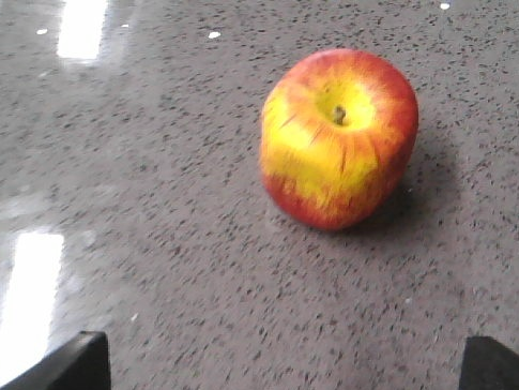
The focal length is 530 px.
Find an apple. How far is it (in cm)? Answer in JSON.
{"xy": [339, 137], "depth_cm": 19.6}
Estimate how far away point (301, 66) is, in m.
0.21
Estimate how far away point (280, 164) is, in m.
0.21
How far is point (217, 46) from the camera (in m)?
0.31
